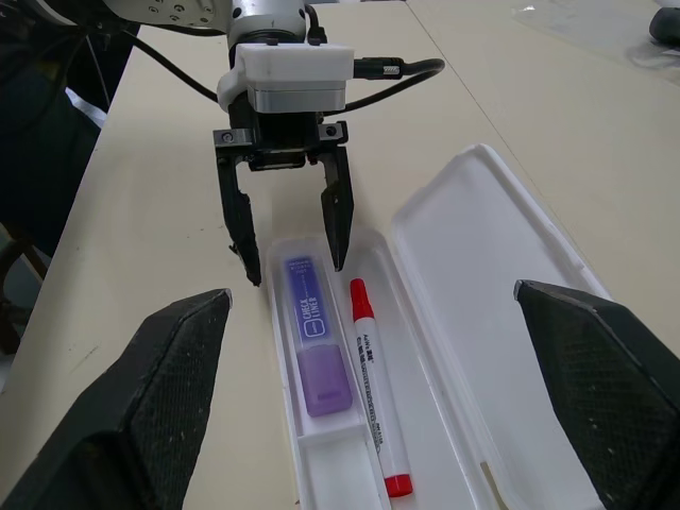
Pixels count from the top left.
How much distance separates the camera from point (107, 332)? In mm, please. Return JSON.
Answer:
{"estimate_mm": 270}
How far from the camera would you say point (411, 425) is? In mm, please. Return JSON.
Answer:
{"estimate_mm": 229}
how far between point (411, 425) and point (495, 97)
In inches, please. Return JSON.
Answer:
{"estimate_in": 15.2}
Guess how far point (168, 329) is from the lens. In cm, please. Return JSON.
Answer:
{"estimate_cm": 7.3}
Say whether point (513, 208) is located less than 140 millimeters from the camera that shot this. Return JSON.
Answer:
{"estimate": false}
